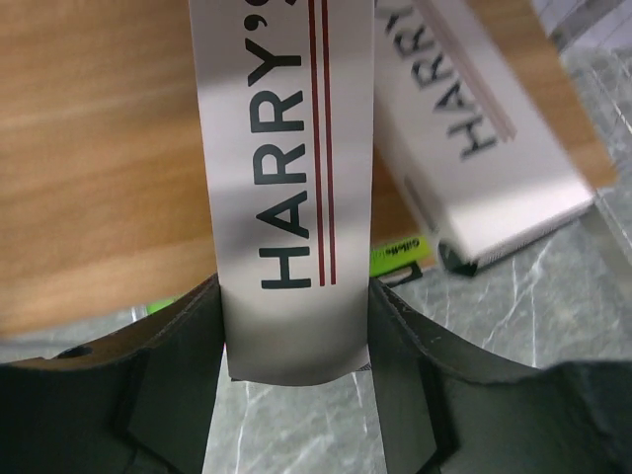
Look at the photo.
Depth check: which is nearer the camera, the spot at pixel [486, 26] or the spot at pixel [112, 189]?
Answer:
The spot at pixel [112, 189].
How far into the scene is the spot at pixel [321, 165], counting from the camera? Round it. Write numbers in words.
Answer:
Twelve centimetres.
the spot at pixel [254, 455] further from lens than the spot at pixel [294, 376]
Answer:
Yes.
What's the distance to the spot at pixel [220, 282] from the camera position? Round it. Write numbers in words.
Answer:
Thirteen centimetres.
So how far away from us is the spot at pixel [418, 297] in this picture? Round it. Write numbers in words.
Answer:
Forty-two centimetres.
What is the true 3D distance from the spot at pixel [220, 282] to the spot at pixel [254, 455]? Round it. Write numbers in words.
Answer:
Thirty-two centimetres.
